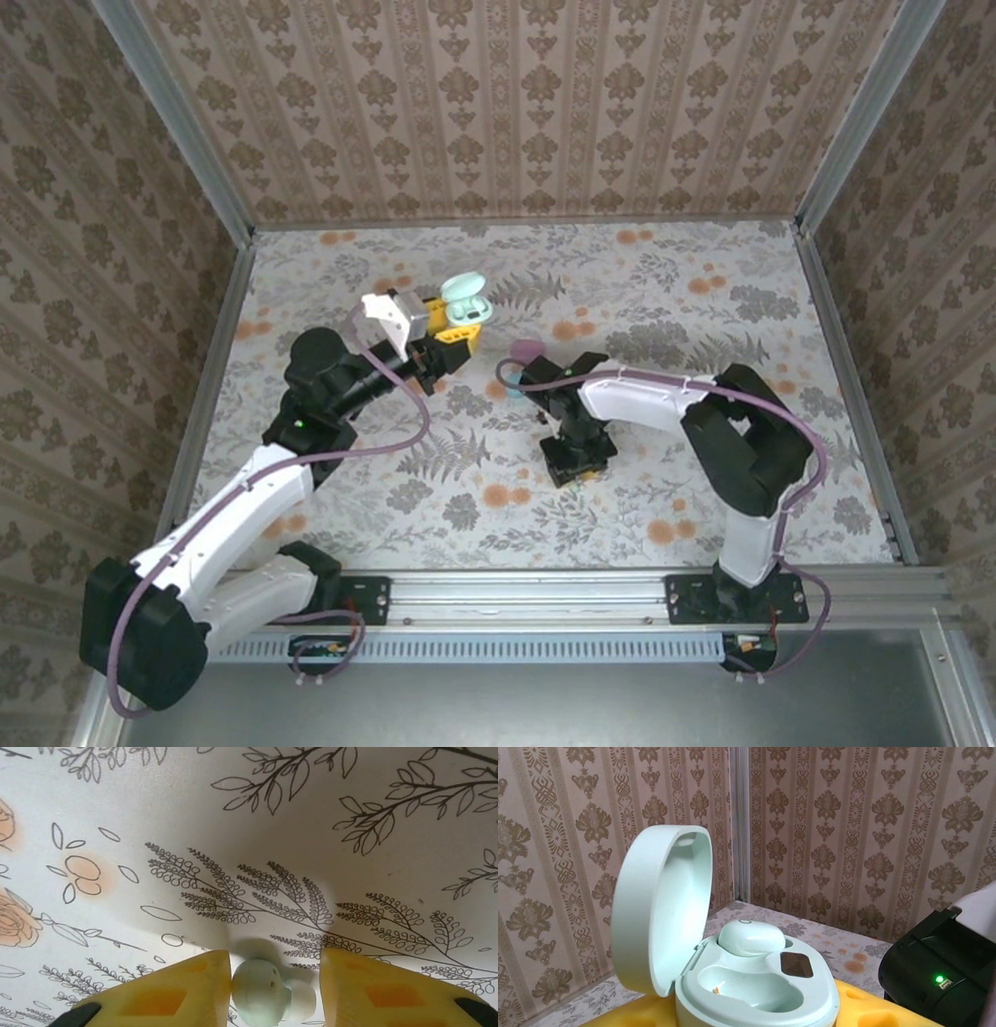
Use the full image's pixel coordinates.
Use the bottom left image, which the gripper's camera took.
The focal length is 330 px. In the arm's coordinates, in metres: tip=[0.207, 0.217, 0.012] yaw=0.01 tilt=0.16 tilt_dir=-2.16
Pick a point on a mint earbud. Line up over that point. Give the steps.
Mint earbud: pixel (261, 992)
Going straight down, the gripper lands at: (275, 964)
Offset right in the picture ≈ -0.004 m
Offset up in the picture ≈ -0.003 m
Picture right, in the arm's axes = (cos(yaw), sin(yaw)) = (cos(0.01), sin(0.01)) = (1.000, 0.010)
Picture up, in the arm's axes = (-sin(yaw), cos(yaw)) = (-0.010, 1.000)
Move = offset right × picture right + offset up × picture up = -0.004 × (1.000, 0.010) + (-0.003) × (-0.010, 1.000) = (-0.004, -0.003) m
Goal = tip + move = (0.207, 0.217) + (-0.004, -0.003) = (0.203, 0.214) m
Length of the move = √((-0.004)² + (-0.003)²) = 0.005 m
Lined up already (within 0.02 m)? 0.005 < 0.02, so yes
